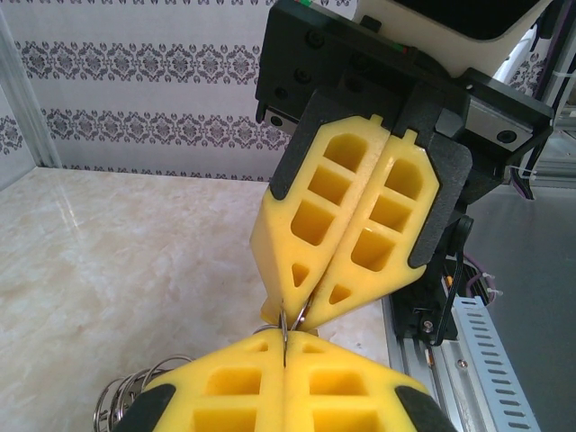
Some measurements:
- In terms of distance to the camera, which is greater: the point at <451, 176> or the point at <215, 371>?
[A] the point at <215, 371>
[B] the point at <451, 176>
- [B]
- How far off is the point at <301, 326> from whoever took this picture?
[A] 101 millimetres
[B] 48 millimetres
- [A]
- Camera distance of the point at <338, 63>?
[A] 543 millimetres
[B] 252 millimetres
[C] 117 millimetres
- [C]
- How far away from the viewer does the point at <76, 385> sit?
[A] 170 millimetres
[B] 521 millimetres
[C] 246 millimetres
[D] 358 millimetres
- [D]
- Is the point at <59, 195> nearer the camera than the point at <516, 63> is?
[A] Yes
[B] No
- [B]
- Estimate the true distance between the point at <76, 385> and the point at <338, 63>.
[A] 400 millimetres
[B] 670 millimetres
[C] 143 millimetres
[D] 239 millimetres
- [A]
